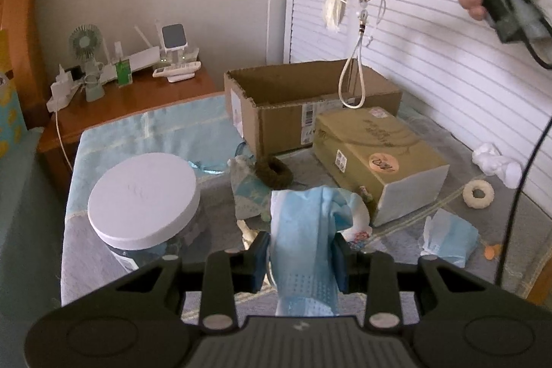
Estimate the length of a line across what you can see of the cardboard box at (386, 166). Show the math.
Physical size: about 14.3 cm
Opposite edges: (339, 110), (421, 207)
Size in pixels = sqrt((421 - 339)^2 + (207 - 110)^2) = 127 px
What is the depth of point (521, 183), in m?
0.325
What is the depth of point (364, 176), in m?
0.261
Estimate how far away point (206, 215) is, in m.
0.263
